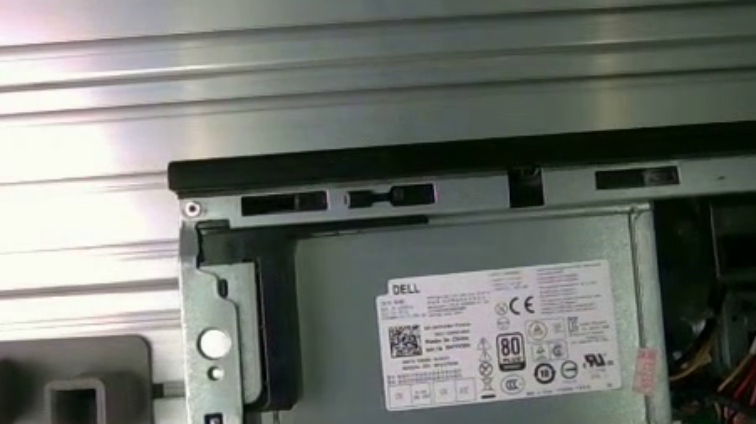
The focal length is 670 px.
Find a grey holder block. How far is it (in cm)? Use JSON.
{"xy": [103, 403], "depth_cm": 32.5}
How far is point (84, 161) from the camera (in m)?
0.376
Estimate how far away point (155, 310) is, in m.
0.372
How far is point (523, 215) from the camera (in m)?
0.215
